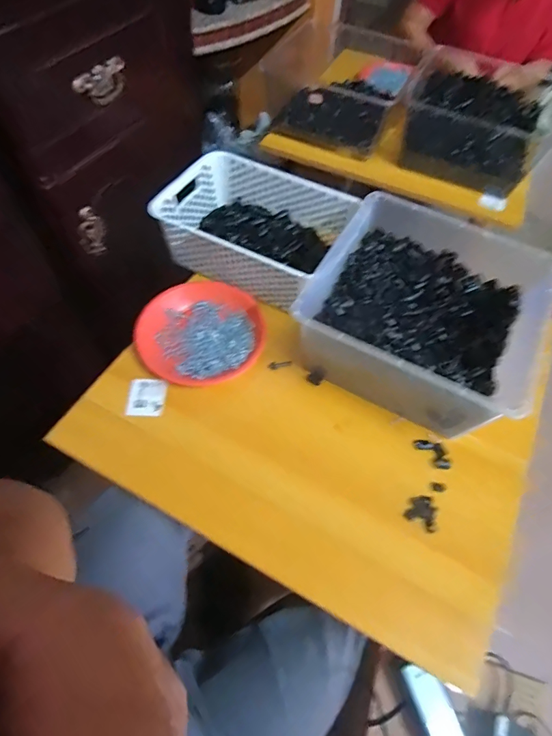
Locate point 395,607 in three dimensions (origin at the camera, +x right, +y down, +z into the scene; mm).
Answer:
(145, 291, 504)

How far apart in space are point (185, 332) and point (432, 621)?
508 millimetres

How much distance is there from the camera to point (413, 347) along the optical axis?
2.018 feet

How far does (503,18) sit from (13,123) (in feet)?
4.14

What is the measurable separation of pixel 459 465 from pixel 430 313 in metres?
0.24

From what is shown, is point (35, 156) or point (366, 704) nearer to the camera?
point (35, 156)

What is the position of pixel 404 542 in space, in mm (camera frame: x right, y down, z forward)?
(162, 221, 527)

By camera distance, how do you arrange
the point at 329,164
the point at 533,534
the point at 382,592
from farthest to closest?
the point at 533,534
the point at 329,164
the point at 382,592

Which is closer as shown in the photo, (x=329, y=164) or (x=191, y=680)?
(x=191, y=680)

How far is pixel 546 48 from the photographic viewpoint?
113.4 centimetres

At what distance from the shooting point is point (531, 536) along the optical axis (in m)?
1.10

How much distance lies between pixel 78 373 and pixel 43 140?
385 mm

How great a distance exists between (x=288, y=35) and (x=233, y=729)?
1.77 m

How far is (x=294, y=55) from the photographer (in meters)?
1.44

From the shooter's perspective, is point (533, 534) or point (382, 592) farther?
point (533, 534)

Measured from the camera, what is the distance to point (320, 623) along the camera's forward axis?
588 millimetres

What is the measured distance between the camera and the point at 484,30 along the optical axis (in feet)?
3.69

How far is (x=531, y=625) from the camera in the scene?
97.6 centimetres

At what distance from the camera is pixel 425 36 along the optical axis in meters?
1.14

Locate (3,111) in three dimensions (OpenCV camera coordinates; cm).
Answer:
(-32.0, -30.0, 48.6)

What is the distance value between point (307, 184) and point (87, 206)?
0.36 metres

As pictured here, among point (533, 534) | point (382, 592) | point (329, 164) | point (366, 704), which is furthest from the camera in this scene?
point (533, 534)

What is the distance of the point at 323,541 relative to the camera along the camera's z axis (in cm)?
56.3
